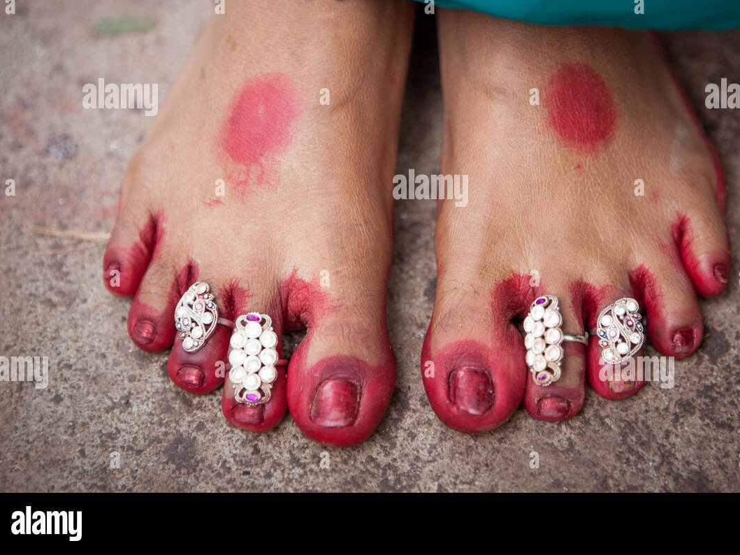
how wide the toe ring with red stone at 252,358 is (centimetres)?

Looks like 1.5 centimetres.

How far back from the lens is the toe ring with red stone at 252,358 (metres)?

Roughly 0.293 metres from the viewpoint.

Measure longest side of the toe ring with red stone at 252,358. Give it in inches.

I'd guess 1.2 inches.

